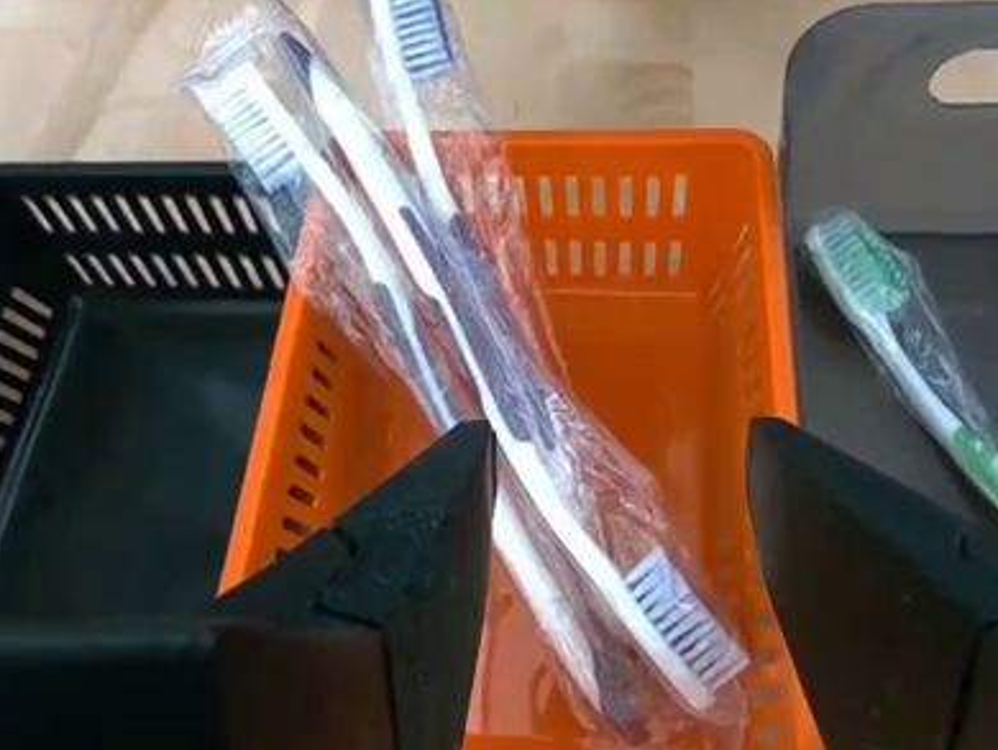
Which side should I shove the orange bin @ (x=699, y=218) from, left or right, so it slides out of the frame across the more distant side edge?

right

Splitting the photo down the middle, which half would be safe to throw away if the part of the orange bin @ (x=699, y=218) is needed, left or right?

left

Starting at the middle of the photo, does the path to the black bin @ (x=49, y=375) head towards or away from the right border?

away from

